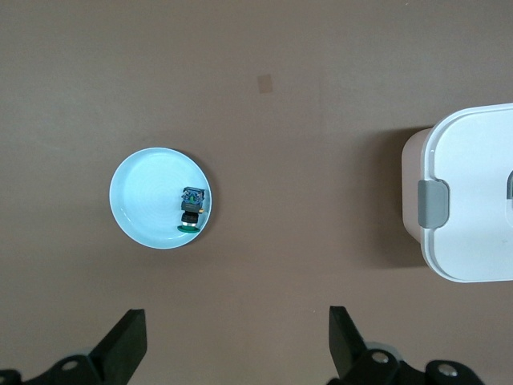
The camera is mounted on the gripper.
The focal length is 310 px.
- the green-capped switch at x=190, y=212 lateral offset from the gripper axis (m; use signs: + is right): -0.110
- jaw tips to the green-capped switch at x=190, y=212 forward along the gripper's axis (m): 0.381
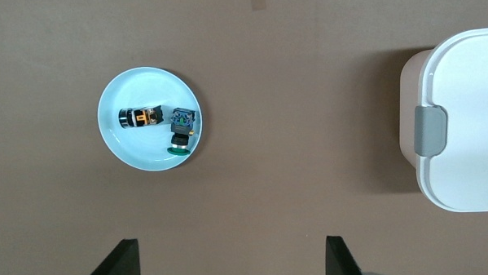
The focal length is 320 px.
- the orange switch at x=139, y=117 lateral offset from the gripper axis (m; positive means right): -0.182
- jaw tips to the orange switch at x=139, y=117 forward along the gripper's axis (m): 0.369
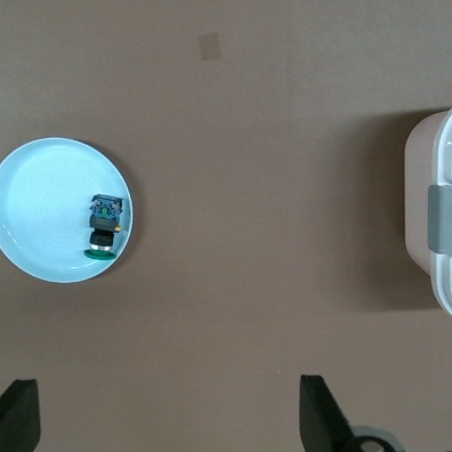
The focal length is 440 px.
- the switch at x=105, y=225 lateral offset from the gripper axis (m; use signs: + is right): -0.105
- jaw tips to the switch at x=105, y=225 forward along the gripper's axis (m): 0.376
